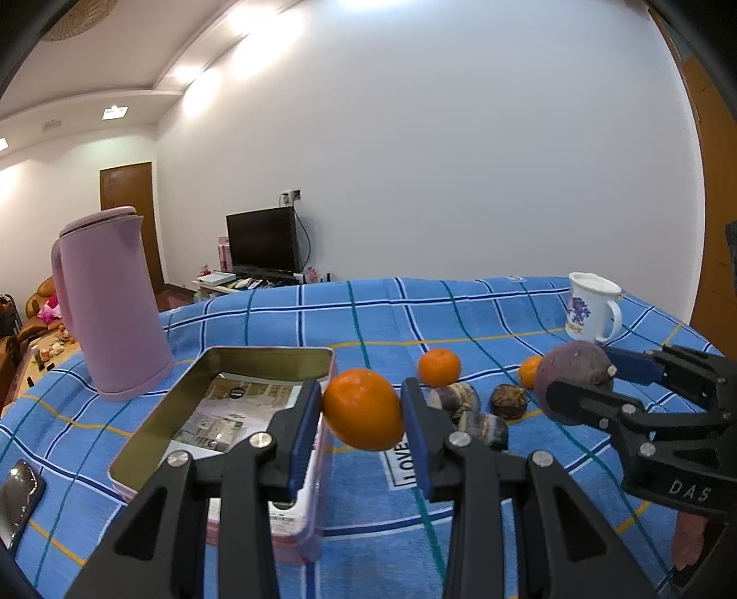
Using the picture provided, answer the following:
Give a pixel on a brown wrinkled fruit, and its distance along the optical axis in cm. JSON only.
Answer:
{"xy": [508, 401], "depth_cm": 22.8}

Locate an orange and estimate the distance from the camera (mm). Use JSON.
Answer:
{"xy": [363, 409], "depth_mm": 108}

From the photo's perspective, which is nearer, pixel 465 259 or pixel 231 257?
pixel 465 259

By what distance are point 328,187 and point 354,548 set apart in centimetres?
174.8

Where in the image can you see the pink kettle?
(108, 304)

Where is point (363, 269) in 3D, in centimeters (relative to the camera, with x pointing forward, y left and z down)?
(166.5, -1.7, -27.3)

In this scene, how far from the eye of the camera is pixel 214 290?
6.583 feet

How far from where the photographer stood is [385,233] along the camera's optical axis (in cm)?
151.0

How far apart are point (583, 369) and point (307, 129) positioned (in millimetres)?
1936

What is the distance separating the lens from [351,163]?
4.797 ft

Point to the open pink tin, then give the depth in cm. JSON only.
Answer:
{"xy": [152, 443], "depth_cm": 17.0}

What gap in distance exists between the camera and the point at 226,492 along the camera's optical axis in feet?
0.18

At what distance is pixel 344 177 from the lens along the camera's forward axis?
151.9 cm

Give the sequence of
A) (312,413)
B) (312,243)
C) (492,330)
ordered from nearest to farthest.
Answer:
(312,413), (492,330), (312,243)

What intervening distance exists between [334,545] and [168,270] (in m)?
4.41

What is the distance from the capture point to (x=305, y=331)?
0.37 m

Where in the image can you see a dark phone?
(19,491)

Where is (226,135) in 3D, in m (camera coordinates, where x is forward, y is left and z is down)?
(1.934, 1.197, -1.609)

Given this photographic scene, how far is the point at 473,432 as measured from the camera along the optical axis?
0.18 m

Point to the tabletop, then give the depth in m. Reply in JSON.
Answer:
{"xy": [461, 318], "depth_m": 0.406}

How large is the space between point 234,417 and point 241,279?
2002 millimetres

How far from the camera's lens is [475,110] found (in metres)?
1.01

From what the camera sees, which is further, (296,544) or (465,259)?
(465,259)
